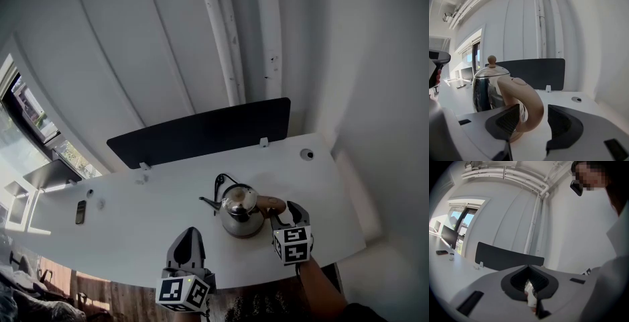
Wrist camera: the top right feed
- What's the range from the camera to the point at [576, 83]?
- Around 0.621 metres
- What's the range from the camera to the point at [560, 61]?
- Around 0.358 metres
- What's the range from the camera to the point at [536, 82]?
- Around 0.450 metres
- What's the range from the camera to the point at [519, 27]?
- Around 0.619 metres
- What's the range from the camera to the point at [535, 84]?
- Around 0.459 metres
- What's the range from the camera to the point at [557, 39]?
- Around 0.487 metres
